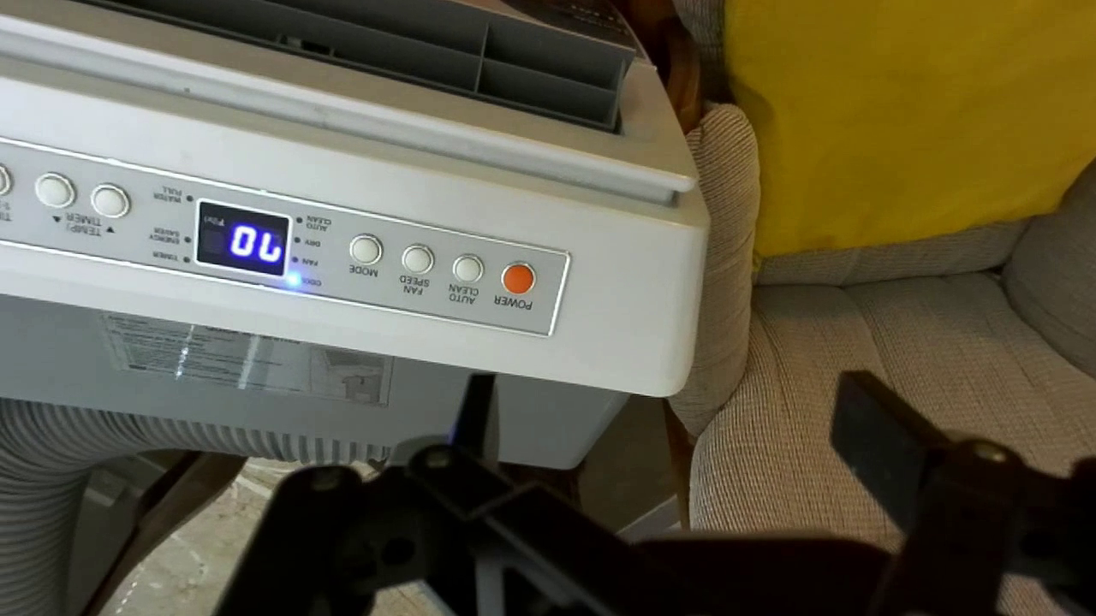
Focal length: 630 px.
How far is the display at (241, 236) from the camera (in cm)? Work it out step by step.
Real size ≈ 3.1 cm
Edges: (236, 269), (246, 208)
Size in pixels = sqrt((246 - 236)^2 + (269 - 208)^2) = 62 px
Depth = focal length * real size / size in pixels = 630 * 3.1 / 62 = 31.5 cm
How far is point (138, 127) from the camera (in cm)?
28.3
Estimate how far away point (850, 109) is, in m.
0.584
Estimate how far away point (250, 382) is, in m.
0.382
